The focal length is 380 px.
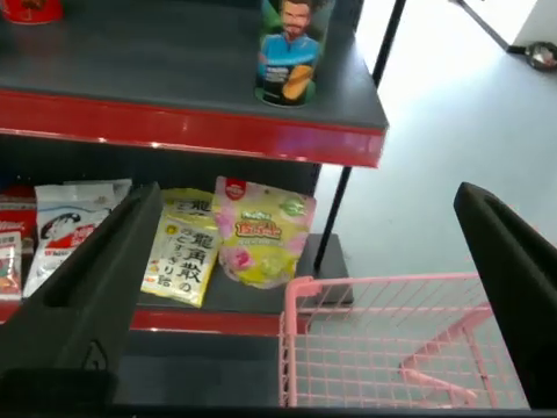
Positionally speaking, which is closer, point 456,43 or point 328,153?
point 328,153

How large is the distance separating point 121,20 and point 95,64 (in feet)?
0.45

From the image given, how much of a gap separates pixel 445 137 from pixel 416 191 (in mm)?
590

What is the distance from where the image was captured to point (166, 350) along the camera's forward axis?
3.283 ft

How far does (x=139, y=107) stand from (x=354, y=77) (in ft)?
0.84

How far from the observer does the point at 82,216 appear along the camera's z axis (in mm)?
731

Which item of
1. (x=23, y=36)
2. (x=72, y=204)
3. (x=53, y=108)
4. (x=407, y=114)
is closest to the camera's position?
(x=53, y=108)

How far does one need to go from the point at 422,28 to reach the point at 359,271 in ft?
8.84

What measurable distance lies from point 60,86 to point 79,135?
0.05m

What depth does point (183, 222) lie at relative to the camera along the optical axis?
779 mm

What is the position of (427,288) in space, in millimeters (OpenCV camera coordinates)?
(575, 308, 1457)

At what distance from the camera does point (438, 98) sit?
259.4 centimetres

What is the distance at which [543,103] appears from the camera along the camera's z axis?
276.5cm

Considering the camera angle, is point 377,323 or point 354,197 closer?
point 377,323

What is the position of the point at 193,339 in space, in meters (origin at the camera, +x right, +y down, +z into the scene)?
(-0.225, 0.351, 1.020)

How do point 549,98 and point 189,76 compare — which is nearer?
point 189,76

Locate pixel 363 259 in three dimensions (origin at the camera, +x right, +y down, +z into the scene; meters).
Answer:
(0.364, 0.216, 1.604)

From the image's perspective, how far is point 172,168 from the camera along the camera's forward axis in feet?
2.73

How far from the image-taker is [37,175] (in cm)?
82.7

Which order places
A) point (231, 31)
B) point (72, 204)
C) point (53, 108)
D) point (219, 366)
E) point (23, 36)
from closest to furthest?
1. point (53, 108)
2. point (23, 36)
3. point (231, 31)
4. point (72, 204)
5. point (219, 366)

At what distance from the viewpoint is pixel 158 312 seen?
67.6 centimetres

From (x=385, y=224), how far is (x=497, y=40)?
103.76 inches

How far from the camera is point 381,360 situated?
45.40 inches
